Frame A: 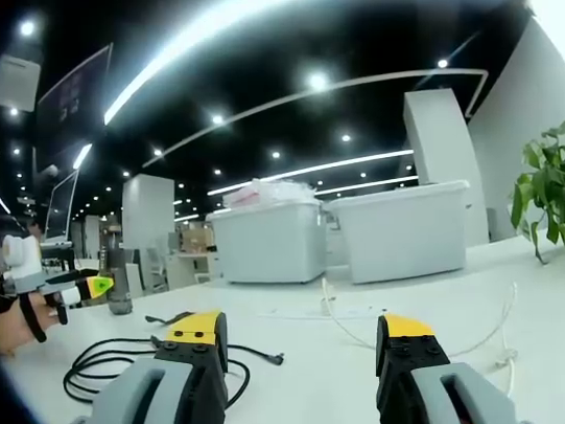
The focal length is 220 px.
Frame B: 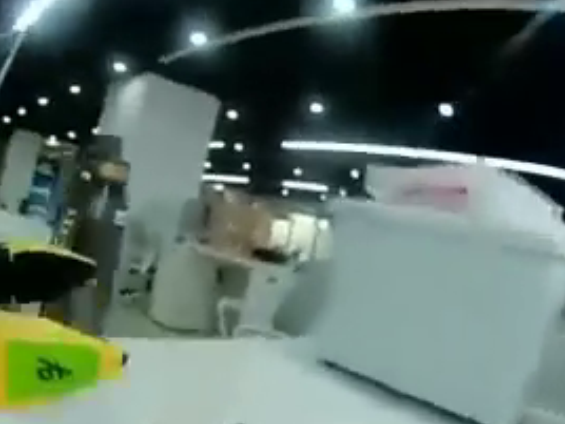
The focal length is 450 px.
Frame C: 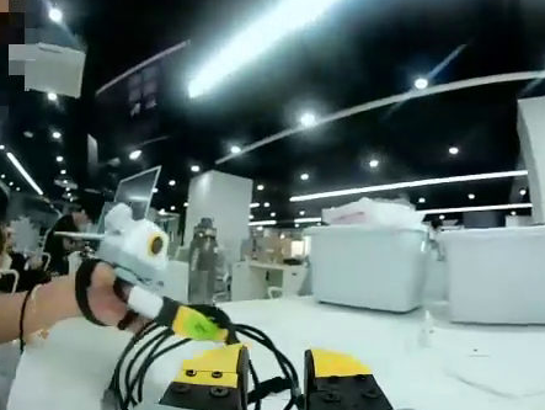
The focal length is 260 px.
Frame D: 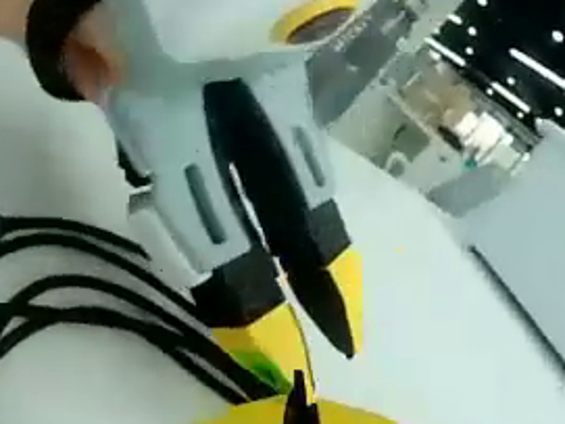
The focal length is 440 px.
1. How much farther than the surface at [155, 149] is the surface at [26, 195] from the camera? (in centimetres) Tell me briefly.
by 4 centimeters
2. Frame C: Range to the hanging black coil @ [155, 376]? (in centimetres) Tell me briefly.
Somewhere near 25 centimeters.
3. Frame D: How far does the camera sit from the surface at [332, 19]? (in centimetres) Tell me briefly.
Close to 12 centimeters.
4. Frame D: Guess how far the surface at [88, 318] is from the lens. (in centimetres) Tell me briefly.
Roughly 15 centimeters.
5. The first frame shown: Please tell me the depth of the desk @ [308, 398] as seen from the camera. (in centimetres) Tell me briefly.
Looks like 15 centimeters.
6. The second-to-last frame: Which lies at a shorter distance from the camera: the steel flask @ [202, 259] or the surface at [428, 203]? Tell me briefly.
The steel flask @ [202, 259], by the look of it.
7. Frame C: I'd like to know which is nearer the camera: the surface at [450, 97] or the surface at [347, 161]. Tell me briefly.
That would be the surface at [450, 97].
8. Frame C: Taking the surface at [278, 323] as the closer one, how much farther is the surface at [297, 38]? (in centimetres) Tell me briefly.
Estimated 170 centimeters.
